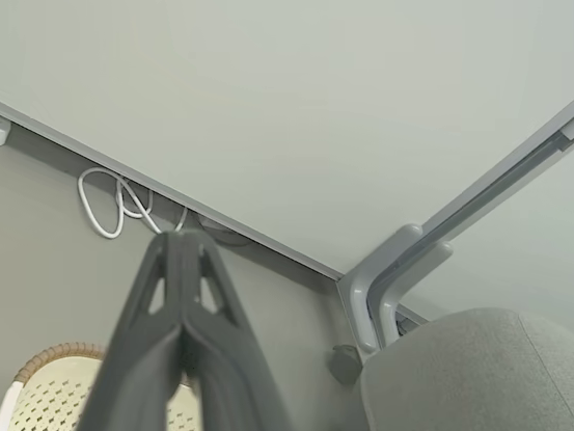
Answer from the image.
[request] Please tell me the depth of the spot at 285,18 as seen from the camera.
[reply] Approximately 26.2 inches.
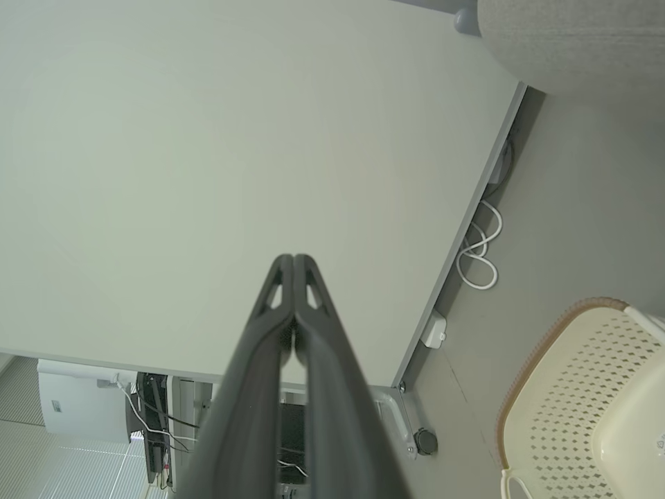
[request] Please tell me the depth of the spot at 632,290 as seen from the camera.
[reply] Approximately 19.9 inches.
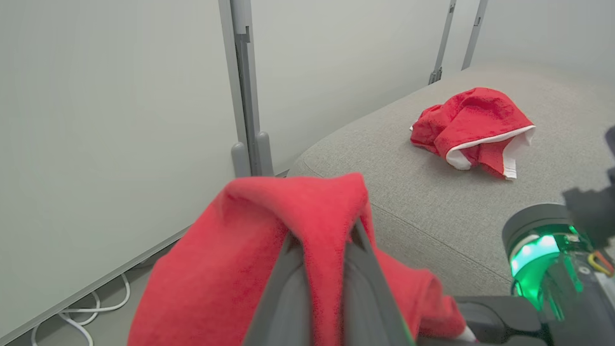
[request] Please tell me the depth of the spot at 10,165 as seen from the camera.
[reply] Approximately 19.1 inches.
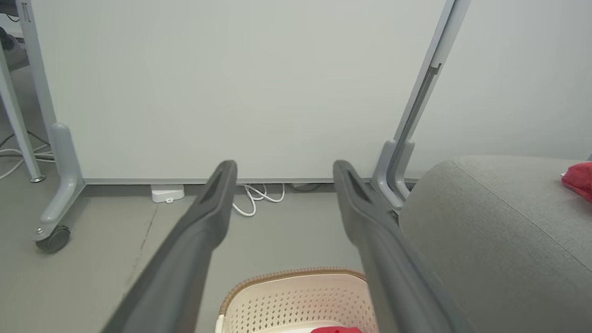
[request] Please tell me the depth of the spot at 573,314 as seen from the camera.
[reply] Approximately 13.3 inches.
